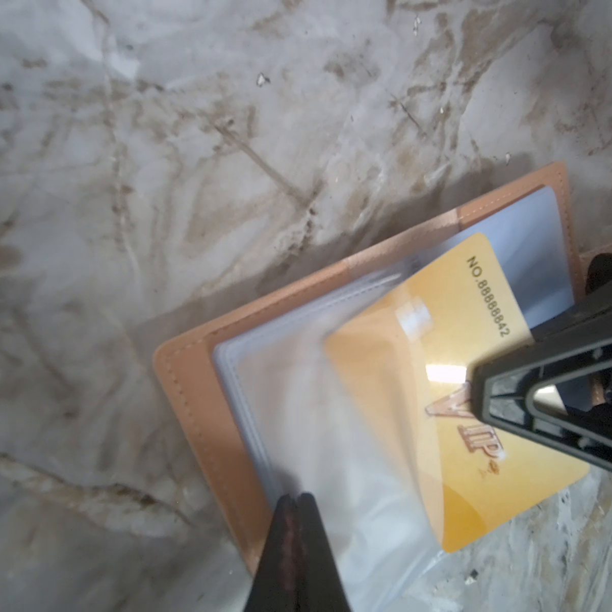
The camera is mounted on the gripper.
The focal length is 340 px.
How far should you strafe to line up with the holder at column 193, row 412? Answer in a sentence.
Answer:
Measured left/right from the fingertips, the holder at column 193, row 412 sits 27 mm left.
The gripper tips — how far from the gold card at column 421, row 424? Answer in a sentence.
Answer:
The distance from the fingertips to the gold card at column 421, row 424 is 44 mm.
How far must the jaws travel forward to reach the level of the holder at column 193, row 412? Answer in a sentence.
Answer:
In the gripper's forward direction, the gap from the tips to the holder at column 193, row 412 measures 8 mm.
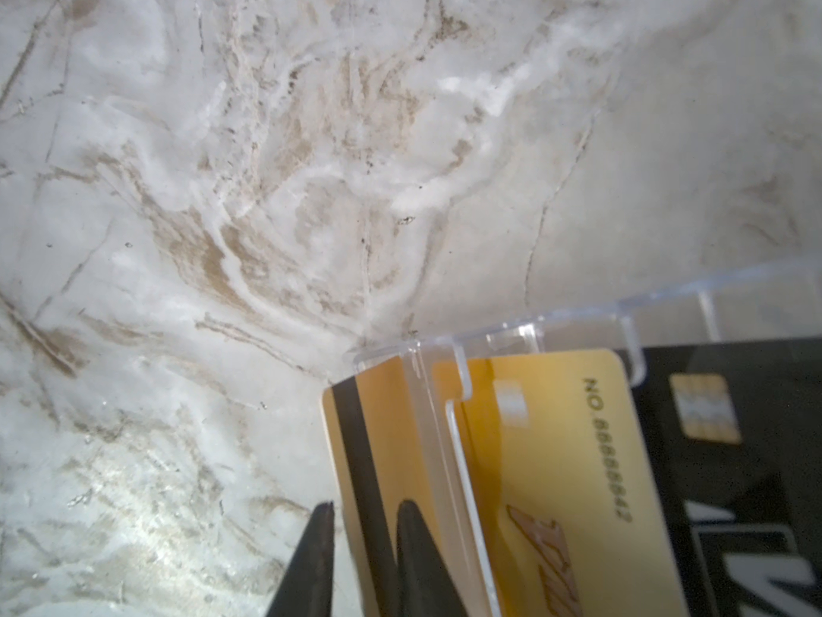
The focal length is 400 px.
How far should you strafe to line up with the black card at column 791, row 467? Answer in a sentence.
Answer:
Measured left/right from the fingertips, the black card at column 791, row 467 sits 64 mm right.
